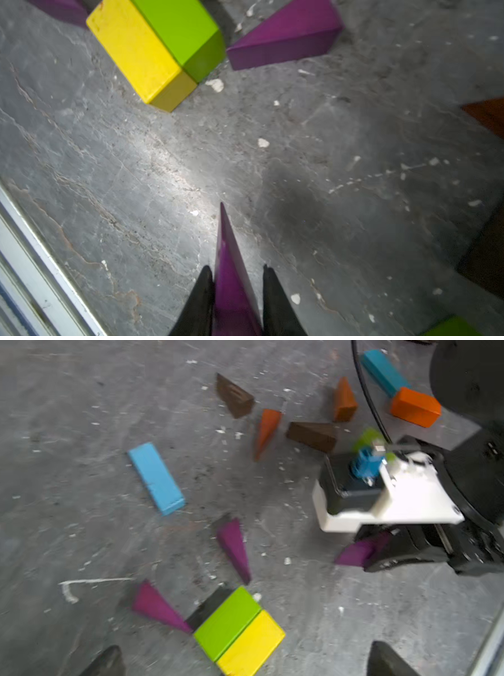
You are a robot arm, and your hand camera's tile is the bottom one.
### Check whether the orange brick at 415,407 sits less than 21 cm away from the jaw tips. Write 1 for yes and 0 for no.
0

